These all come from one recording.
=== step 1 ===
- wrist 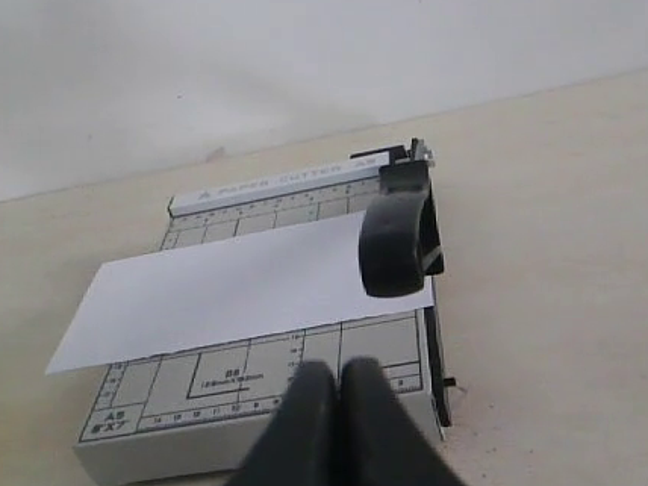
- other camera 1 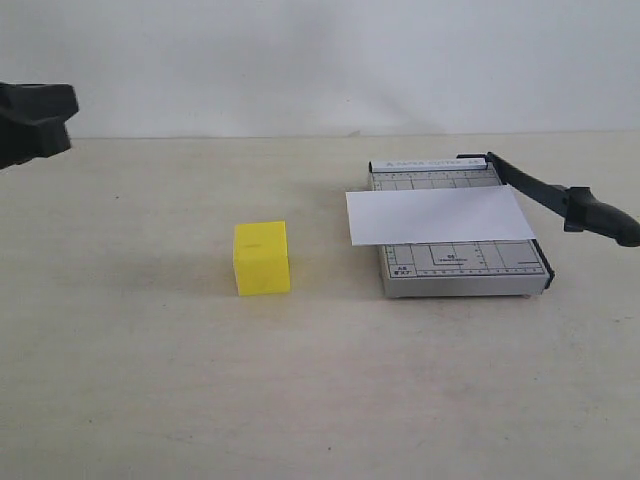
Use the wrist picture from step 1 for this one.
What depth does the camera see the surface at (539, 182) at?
Close to 0.516m.
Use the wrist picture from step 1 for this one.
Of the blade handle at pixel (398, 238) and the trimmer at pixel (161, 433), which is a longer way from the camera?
The trimmer, by depth.
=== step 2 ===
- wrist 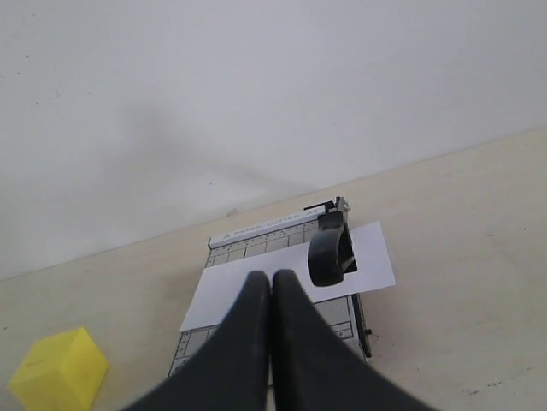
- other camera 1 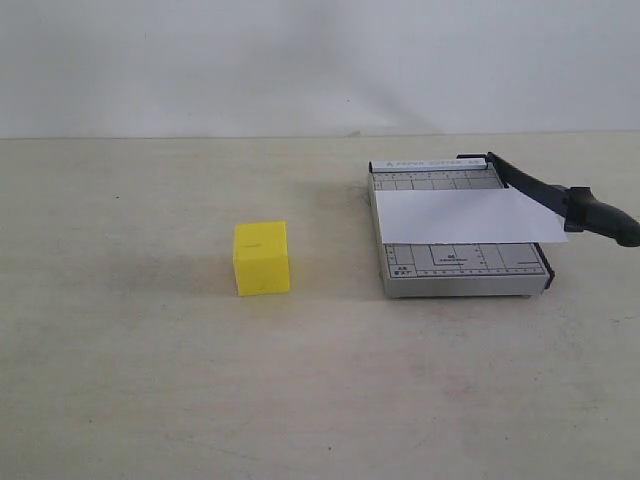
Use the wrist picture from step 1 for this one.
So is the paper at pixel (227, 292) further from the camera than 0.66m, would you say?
No.
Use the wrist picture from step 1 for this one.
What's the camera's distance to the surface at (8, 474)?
It's 0.421m away.
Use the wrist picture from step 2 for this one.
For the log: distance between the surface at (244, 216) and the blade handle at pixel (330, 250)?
I get 0.470m.
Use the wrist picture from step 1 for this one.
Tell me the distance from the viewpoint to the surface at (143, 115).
Roughly 0.662m from the viewpoint.
